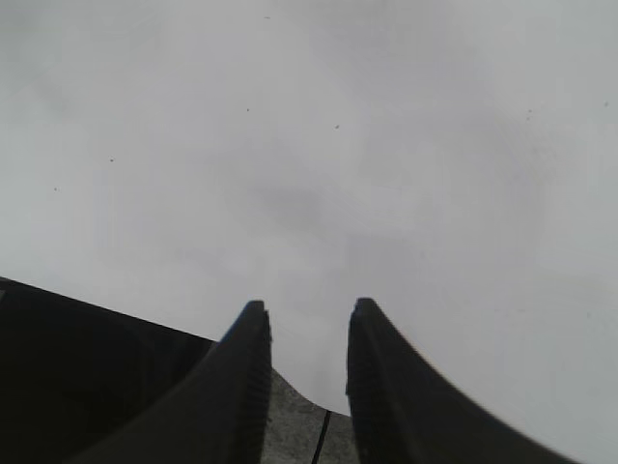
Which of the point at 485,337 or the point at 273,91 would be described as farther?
the point at 485,337

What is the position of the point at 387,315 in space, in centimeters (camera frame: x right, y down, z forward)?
(4.0, 5.3, 24.7)

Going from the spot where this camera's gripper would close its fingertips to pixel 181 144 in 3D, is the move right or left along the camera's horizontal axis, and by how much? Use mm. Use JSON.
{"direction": "left", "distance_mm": 57}

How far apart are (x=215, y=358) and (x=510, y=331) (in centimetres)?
20.1

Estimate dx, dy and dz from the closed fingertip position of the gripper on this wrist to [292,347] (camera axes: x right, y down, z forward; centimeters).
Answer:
(-0.9, 4.8, 14.0)

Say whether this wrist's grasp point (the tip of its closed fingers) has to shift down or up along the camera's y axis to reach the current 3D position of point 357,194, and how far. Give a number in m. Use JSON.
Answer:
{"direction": "up", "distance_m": 0.034}

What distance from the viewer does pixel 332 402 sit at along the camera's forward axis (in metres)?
0.277

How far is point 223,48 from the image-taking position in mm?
194

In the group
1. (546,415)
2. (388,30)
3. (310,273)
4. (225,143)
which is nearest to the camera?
(388,30)

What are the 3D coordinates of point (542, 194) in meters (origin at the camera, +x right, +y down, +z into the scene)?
(0.103, -0.008, 0.213)

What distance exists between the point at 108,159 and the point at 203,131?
4.7cm

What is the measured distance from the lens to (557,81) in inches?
7.53

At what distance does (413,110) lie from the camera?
0.656ft

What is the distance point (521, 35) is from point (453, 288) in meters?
0.119

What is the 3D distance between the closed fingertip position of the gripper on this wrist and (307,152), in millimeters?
104

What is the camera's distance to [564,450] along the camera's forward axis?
0.925ft

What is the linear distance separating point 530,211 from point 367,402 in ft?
0.512

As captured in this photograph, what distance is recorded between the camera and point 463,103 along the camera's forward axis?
0.197 meters

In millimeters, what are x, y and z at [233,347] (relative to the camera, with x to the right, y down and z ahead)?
(-15, 26, 92)

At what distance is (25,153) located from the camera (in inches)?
8.66

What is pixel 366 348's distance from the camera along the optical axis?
0.093m

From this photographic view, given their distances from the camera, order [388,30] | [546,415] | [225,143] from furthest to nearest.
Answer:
[546,415] > [225,143] > [388,30]

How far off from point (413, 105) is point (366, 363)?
0.133 metres

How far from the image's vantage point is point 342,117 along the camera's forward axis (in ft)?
0.667

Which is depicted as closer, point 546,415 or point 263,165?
point 263,165

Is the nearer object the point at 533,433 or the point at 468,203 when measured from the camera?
the point at 468,203

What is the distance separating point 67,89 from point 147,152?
41 millimetres
